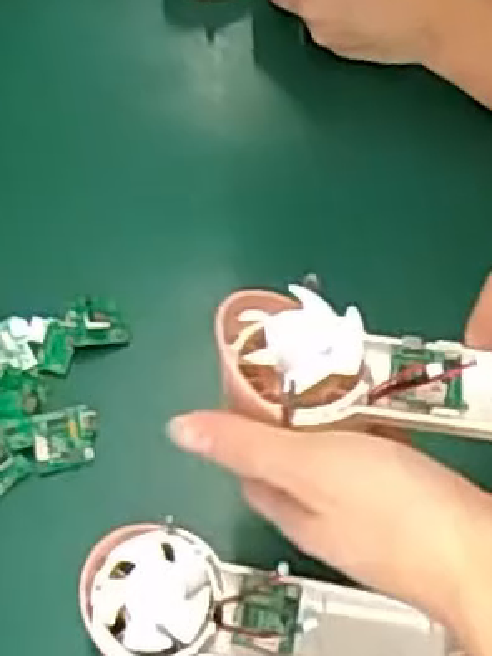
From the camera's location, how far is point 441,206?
2.330 ft

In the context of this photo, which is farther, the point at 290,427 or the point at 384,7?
the point at 384,7

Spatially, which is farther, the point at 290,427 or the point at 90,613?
the point at 90,613

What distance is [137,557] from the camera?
53.0cm

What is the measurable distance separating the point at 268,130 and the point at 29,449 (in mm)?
273

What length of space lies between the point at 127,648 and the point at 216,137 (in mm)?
351

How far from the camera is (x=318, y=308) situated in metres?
0.449

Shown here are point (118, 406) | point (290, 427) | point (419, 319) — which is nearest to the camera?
point (290, 427)

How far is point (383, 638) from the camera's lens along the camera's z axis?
20.75 inches

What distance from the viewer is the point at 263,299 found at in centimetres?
45.9

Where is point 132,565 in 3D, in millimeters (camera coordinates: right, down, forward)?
(-51, 105, 527)

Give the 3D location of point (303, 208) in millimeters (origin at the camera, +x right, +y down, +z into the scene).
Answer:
(38, -80, 741)

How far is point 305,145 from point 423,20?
130 mm

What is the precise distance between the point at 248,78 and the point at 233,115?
2.7cm

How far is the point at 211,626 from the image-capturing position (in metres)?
0.530

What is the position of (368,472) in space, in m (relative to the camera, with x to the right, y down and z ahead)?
(0.041, 0.047, 0.386)

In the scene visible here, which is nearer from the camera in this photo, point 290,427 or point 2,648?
point 290,427

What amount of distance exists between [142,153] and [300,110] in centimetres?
11.2

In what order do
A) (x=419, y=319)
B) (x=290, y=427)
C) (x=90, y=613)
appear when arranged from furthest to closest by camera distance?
1. (x=419, y=319)
2. (x=90, y=613)
3. (x=290, y=427)

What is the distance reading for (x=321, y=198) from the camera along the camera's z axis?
0.736m

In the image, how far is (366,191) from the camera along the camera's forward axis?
2.372 feet

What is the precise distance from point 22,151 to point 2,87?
0.046 m

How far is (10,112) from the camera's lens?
0.740 meters
